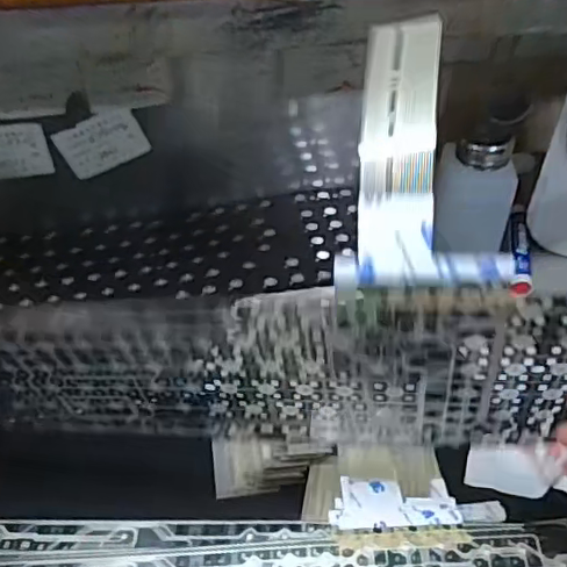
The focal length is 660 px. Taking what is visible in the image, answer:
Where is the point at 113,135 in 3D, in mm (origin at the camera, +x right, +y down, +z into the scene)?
(-125, -104, 504)

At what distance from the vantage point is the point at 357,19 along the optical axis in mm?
327

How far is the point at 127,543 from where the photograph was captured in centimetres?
34.0

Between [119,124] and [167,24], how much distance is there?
19.3 centimetres

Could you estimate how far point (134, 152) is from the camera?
0.515m

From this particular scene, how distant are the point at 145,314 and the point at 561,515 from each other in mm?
266

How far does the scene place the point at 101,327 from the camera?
0.967 ft

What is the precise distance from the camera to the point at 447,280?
254 millimetres

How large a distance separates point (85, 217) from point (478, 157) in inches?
12.11

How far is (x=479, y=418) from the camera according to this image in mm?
317

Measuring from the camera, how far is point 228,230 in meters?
0.526

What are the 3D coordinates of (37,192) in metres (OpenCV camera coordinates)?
(-0.202, -0.071, 0.558)

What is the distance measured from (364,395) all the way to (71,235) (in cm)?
32.1

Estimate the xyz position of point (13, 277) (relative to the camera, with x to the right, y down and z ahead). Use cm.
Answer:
(-20.0, -0.2, 49.0)

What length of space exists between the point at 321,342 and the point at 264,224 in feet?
0.827

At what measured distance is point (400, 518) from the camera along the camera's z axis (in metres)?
0.343

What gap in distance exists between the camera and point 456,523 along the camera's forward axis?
13.42 inches
